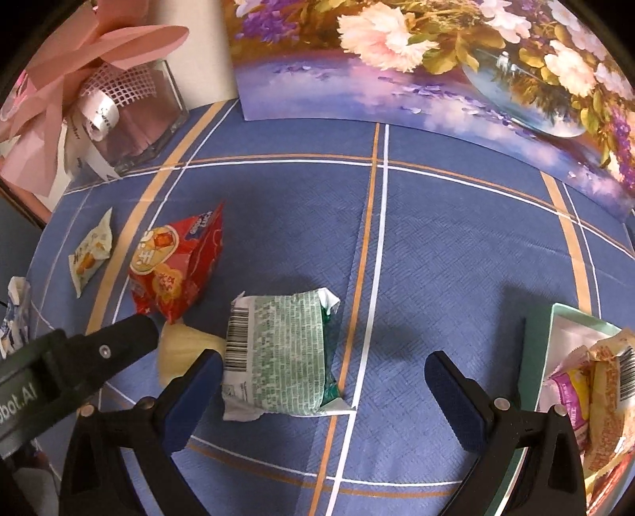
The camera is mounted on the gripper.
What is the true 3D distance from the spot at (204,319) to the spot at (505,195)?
About 0.263 m.

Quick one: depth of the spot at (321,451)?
About 0.110 m.

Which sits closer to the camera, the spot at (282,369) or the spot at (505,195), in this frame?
The spot at (282,369).

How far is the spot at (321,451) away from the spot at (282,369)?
About 0.057 m.

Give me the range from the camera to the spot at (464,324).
About 0.129 m.

